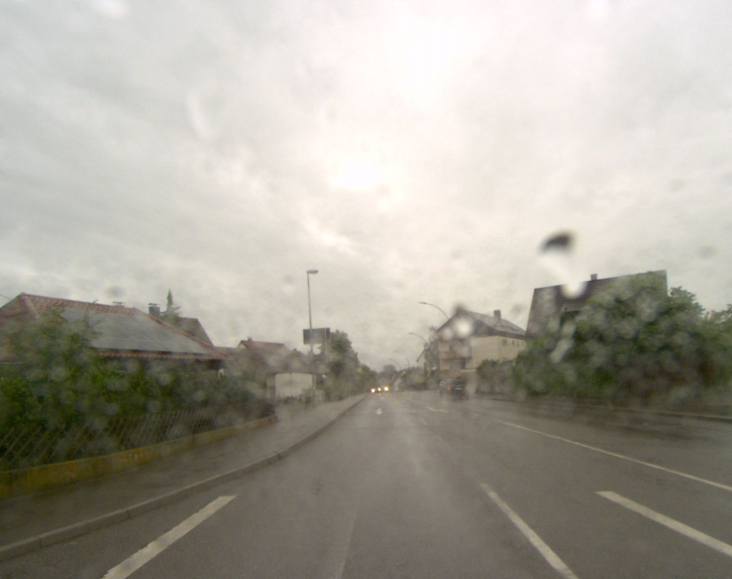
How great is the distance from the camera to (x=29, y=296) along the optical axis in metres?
18.8

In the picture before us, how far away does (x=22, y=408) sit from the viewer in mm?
7087

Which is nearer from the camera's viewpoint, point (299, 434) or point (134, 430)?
point (134, 430)

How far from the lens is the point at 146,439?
354 inches

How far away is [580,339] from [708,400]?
576 centimetres

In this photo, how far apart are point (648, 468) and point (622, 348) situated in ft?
48.2

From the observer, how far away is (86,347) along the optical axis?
11.9 metres

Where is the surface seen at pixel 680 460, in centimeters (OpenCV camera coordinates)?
(572, 306, 811)

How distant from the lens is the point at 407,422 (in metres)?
17.5

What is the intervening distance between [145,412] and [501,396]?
26773mm

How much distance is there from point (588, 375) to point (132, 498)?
2118cm

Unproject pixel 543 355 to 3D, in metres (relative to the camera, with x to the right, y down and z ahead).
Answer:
(10.29, 3.85, 27.24)

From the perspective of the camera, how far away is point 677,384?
19.5 m

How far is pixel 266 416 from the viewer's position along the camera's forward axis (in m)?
16.1

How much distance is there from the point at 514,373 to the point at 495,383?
5.31 meters

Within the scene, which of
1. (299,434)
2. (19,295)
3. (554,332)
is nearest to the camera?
(299,434)

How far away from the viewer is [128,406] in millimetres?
9292

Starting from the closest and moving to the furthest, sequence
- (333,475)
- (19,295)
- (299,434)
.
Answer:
(333,475) → (299,434) → (19,295)

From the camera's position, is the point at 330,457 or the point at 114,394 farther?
the point at 330,457

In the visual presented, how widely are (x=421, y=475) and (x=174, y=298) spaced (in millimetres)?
42588

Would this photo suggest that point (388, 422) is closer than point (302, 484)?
No

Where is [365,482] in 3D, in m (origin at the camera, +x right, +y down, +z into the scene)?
(-0.01, 3.10, 7.44)

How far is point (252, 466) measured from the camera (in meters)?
8.83
